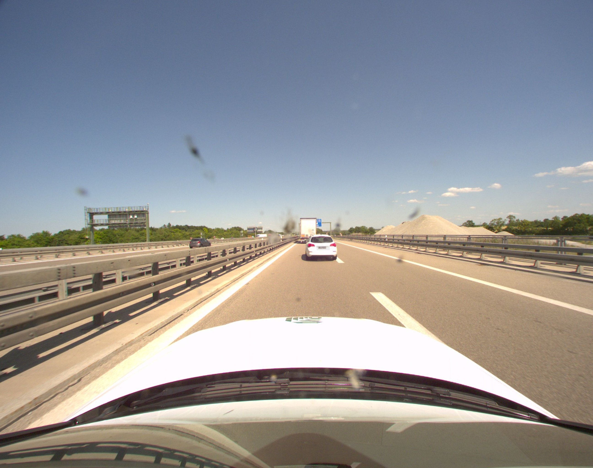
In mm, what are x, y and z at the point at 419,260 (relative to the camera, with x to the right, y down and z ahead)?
(6267, 1473, 11729)

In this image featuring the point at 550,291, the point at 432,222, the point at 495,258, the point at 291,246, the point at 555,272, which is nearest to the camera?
the point at 550,291

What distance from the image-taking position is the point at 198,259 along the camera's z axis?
10.3 metres

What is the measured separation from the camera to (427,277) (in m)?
7.46

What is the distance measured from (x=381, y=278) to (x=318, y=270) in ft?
8.43

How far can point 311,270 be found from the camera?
9.16 metres

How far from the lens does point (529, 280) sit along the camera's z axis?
267 inches

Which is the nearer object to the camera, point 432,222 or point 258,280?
point 258,280

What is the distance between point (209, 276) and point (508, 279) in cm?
958

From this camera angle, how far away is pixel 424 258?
1269 cm

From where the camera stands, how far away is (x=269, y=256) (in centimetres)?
1404

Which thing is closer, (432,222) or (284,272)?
(284,272)

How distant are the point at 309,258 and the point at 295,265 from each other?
1.61 m

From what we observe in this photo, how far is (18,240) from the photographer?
76.6 metres

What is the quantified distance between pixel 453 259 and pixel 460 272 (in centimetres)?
467

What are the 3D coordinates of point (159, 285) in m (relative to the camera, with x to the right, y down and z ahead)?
(-2.81, 1.04, 4.43)

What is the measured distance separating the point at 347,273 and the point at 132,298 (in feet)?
21.6

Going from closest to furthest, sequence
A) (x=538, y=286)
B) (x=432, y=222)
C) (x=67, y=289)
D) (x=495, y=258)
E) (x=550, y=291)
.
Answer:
(x=67, y=289) < (x=550, y=291) < (x=538, y=286) < (x=495, y=258) < (x=432, y=222)

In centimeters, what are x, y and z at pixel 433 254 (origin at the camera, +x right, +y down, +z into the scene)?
(860, 140, 1431)

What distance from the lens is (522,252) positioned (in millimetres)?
8910

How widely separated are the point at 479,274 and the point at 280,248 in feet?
53.6

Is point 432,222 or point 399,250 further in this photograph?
point 432,222

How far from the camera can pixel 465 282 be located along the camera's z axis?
663cm
